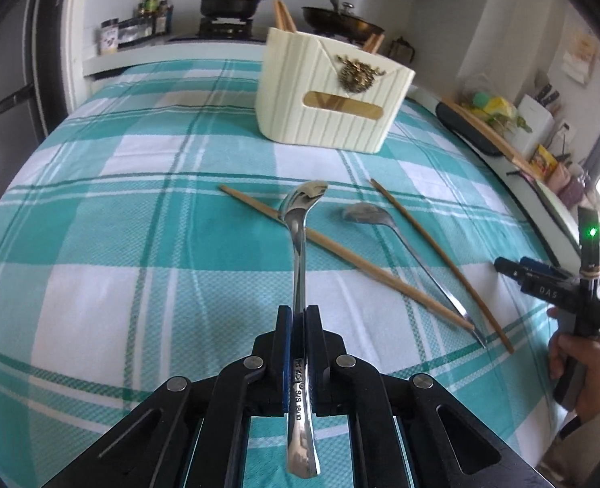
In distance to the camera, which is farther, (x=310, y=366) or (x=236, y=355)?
(x=236, y=355)

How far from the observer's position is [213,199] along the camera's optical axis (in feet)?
0.610

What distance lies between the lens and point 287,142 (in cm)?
26.2

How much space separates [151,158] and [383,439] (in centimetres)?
26.3

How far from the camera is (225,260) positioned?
15.4cm

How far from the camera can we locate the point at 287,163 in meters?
0.239

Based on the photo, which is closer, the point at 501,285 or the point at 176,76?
the point at 501,285

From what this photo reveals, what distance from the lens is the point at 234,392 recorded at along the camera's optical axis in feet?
0.200

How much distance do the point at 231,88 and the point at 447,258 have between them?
1.344 ft

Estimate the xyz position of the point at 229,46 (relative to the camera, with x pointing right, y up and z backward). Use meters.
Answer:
(-0.175, 0.502, -0.468)

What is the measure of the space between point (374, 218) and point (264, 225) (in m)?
0.086

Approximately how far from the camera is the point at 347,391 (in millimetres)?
68

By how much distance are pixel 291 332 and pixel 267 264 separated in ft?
0.225

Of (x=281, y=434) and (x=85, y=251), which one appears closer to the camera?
(x=281, y=434)

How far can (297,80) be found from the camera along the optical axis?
0.675 feet

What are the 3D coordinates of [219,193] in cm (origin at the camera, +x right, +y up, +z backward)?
(-6.4, 4.1, -19.1)

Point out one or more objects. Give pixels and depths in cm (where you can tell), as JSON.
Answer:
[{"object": "cream utensil holder", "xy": [331, 99], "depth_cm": 22.9}, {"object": "red-lidded pot", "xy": [229, 2]}, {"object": "steel spoon", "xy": [300, 224]}]

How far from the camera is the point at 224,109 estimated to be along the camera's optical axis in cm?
29.5
